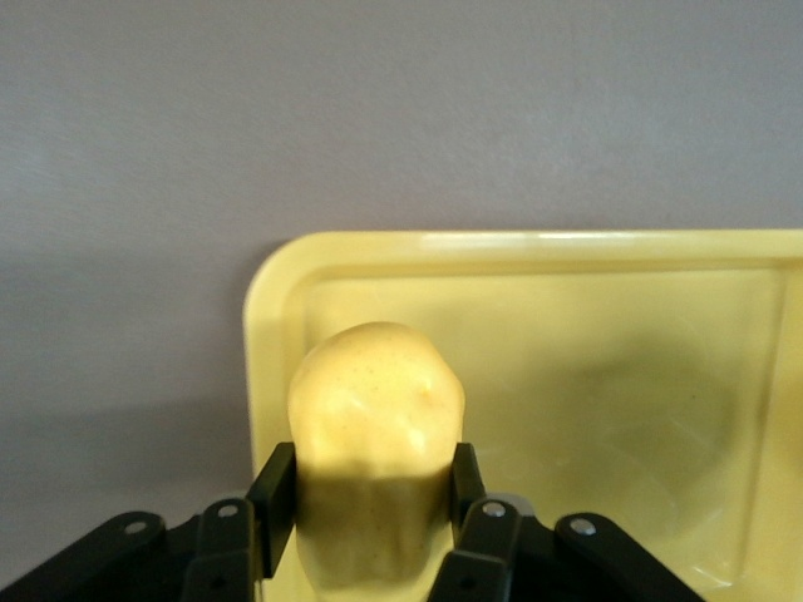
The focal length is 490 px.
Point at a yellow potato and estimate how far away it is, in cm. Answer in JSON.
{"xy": [374, 447], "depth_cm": 13.2}
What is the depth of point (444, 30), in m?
0.217
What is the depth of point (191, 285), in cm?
21.6
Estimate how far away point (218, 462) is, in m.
0.232
